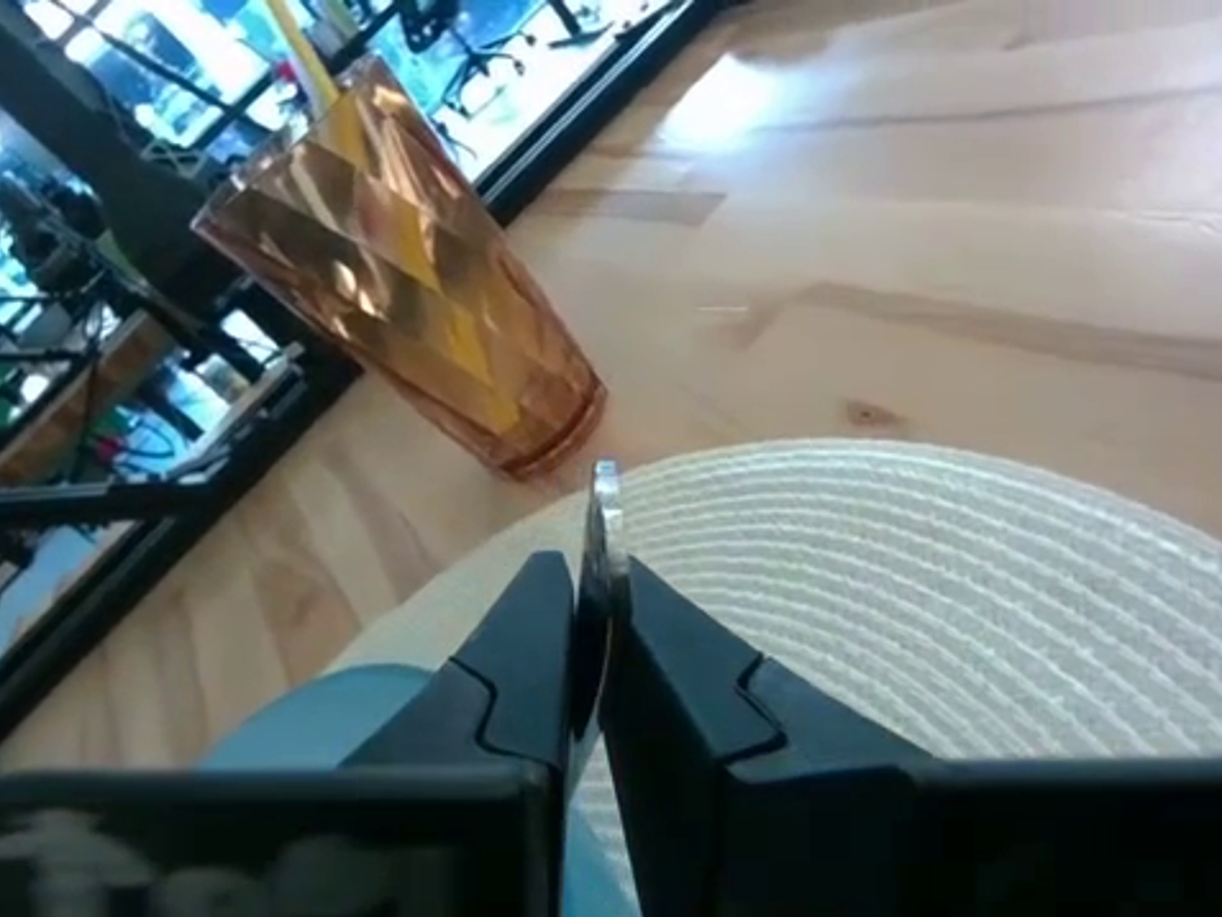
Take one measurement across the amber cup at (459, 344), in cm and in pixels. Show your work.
True size: about 15.9 cm
Edge pixels: (279, 137), (560, 460)
Size in pixels = sqrt((560 - 279)^2 + (460 - 137)^2) = 428 px
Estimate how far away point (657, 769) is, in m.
0.076
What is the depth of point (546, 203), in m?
0.557
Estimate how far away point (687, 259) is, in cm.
38.5
